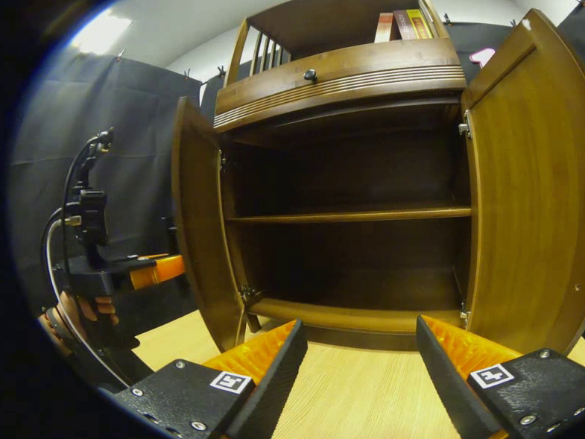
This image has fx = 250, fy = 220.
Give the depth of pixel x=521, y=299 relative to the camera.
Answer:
About 141 mm.
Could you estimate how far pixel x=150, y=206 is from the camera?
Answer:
About 1045 mm.
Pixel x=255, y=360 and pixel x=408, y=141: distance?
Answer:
About 779 mm.
